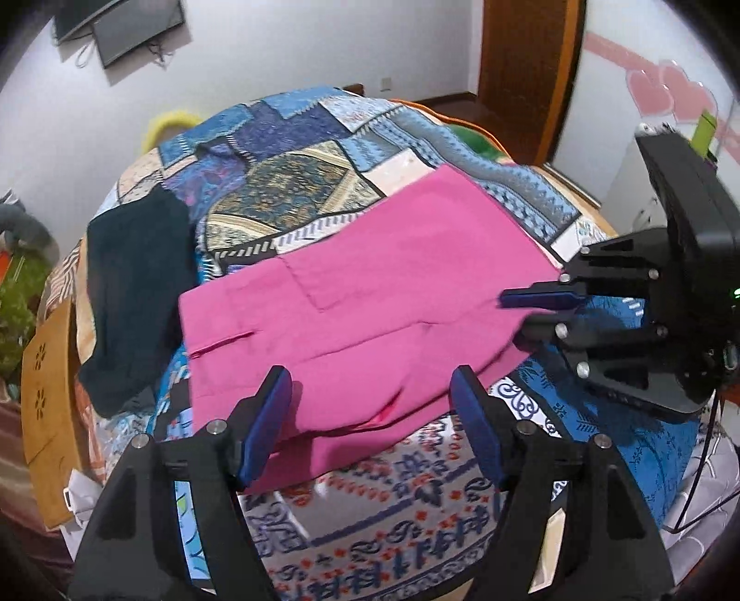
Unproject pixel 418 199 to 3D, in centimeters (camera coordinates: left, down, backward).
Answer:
(-5.6, -11.6, -32.0)

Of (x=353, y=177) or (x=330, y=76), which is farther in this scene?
(x=330, y=76)

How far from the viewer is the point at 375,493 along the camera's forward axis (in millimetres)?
106

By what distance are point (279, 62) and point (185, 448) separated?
5.248 feet

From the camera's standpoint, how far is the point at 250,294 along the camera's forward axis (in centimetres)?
20.2

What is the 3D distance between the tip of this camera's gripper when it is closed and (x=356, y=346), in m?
0.031

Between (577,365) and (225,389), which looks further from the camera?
(225,389)

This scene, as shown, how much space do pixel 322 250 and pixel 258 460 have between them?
0.206 m

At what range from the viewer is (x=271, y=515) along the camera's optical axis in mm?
100

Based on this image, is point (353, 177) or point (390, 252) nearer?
point (390, 252)

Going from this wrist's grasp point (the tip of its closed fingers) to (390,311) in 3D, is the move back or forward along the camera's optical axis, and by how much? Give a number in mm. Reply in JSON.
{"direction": "forward", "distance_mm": 56}

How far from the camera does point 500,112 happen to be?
1686mm

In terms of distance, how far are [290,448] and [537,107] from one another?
7.278 feet

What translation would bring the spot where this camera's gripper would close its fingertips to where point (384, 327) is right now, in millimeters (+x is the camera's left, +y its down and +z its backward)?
(-8, -17, -42)

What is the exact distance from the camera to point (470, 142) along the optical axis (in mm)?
404

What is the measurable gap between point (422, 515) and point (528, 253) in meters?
0.245

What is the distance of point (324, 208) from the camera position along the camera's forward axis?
13.69 inches

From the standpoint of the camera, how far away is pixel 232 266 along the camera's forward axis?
11.07 inches

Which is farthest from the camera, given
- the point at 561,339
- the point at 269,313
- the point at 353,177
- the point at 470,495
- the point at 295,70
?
the point at 295,70

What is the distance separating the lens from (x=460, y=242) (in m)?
0.258

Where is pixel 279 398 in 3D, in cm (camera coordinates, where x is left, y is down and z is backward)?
(3.5, 3.8, -9.9)

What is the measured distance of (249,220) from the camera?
0.329 m

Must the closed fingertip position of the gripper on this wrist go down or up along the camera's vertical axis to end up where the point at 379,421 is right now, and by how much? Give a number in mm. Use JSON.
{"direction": "down", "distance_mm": 23}

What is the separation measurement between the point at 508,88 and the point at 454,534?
2.346 meters

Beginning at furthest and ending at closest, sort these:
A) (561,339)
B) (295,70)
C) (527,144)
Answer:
(527,144) > (295,70) > (561,339)

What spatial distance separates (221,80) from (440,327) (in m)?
1.488

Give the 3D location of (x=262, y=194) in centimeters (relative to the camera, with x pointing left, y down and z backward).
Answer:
(15.1, -14.3, -35.5)
